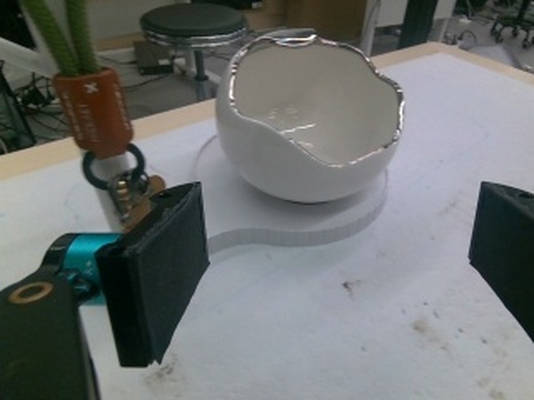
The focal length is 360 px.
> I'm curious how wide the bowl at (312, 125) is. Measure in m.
0.125 m
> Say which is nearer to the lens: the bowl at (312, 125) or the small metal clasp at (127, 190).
the small metal clasp
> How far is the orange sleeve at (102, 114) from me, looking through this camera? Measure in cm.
15.0 cm
